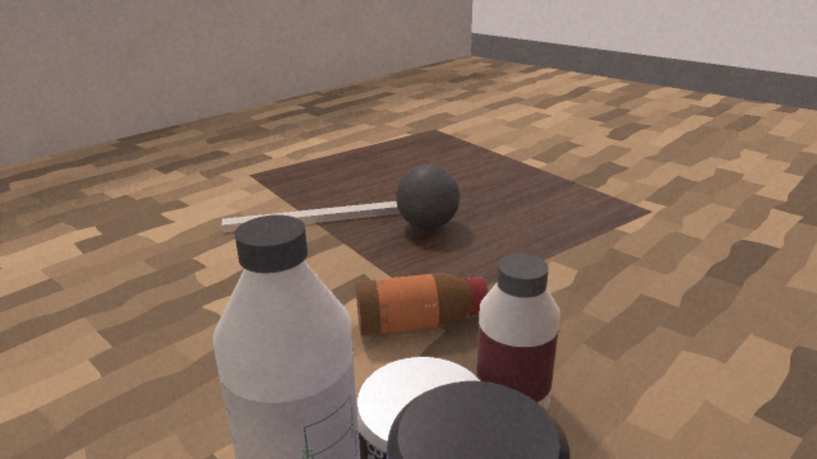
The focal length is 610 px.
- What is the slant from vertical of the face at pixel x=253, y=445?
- 0 degrees
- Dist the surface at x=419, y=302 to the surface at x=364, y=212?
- 22.5 cm
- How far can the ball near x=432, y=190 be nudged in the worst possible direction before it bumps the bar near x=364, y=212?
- 1.6 cm
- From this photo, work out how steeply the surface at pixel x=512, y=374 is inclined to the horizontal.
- 90 degrees
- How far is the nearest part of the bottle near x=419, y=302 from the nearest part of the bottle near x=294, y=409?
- 10.7 cm
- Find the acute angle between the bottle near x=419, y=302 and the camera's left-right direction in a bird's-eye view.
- 9 degrees
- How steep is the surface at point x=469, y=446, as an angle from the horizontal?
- 0 degrees
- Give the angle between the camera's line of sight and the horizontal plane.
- 27 degrees
